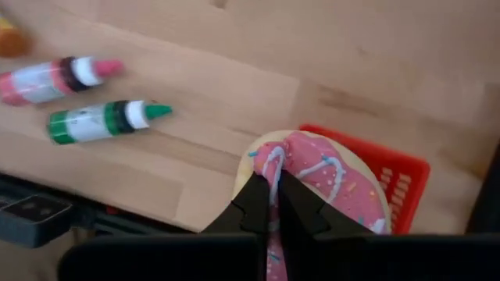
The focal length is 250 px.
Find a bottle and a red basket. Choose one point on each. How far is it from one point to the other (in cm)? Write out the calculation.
Bottle: pixel (106, 120), depth ≈ 23.5 cm
Red basket: pixel (400, 170), depth ≈ 21.2 cm
Difference in the image plane ≈ 26.4 cm
Depth difference = 23.5 − 21.2 = 2.3 cm
Straight-line distance = √(difference in the image plane² + depth difference²) = √(26.4² + 2.3²) = 26.5 cm
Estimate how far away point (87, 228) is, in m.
0.276
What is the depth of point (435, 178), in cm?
25.5
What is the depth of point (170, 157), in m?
0.270
